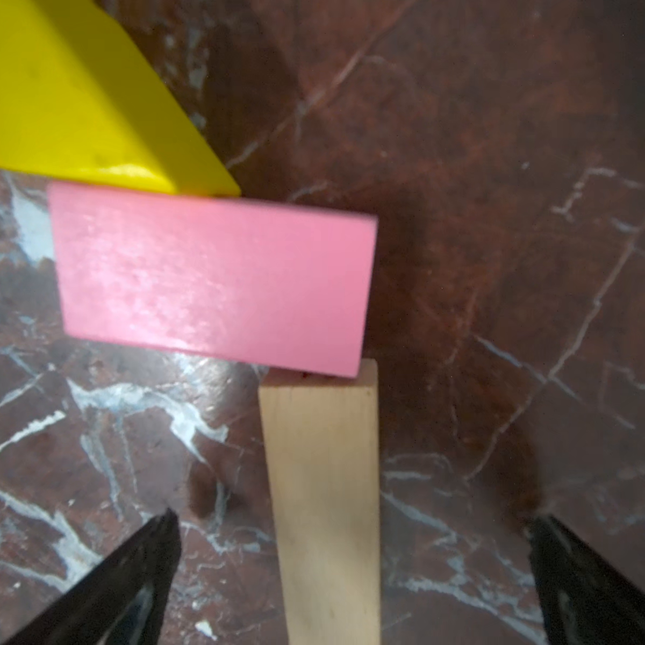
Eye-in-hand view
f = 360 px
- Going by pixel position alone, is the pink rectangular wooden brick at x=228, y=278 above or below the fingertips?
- Above
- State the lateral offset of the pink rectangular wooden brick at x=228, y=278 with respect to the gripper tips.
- Left: 2.4 cm
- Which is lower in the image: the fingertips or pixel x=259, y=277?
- The fingertips
